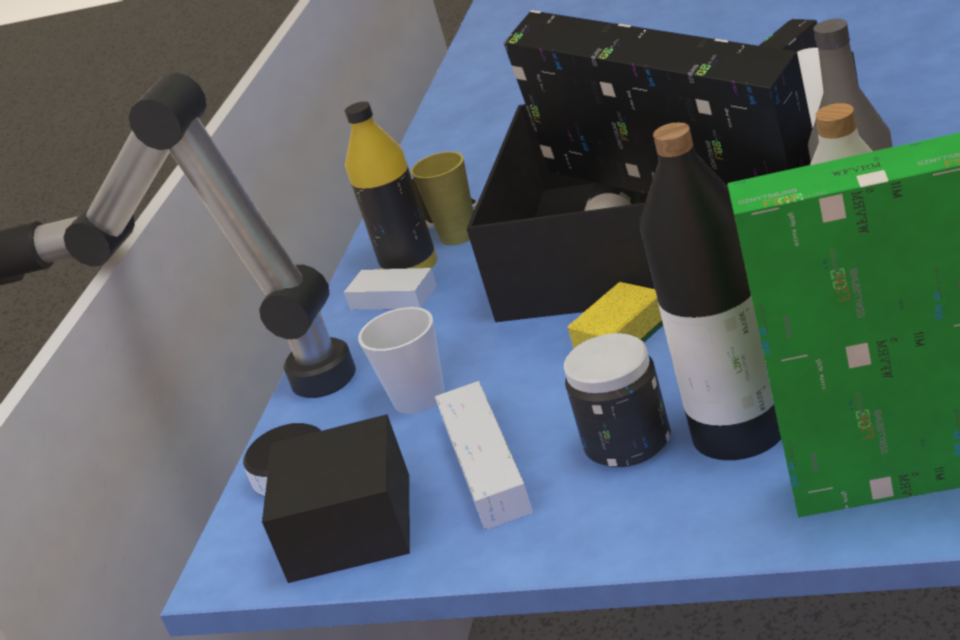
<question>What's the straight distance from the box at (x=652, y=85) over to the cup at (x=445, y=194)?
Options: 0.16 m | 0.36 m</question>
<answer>0.36 m</answer>
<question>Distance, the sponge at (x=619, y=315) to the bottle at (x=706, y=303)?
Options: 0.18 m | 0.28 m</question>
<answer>0.28 m</answer>
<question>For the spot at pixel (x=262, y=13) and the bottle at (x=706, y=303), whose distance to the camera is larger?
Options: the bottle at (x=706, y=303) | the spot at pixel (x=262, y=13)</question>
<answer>the spot at pixel (x=262, y=13)</answer>
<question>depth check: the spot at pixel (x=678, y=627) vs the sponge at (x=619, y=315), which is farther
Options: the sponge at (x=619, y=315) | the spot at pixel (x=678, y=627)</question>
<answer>the spot at pixel (x=678, y=627)</answer>
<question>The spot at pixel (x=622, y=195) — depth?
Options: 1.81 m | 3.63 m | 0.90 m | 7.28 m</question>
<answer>1.81 m</answer>
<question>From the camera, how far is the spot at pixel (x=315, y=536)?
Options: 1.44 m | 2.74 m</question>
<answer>1.44 m</answer>
